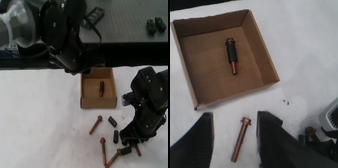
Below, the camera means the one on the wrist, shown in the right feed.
est. distance the black sleeve at 231,56 to the loose copper bolt at 240,140 (mm) = 153
required jaw opening for the black sleeve at 231,56 (mm) = 17
the black sleeve at 231,56 depth (mm) = 334
depth at the loose copper bolt at 240,140 (mm) = 295
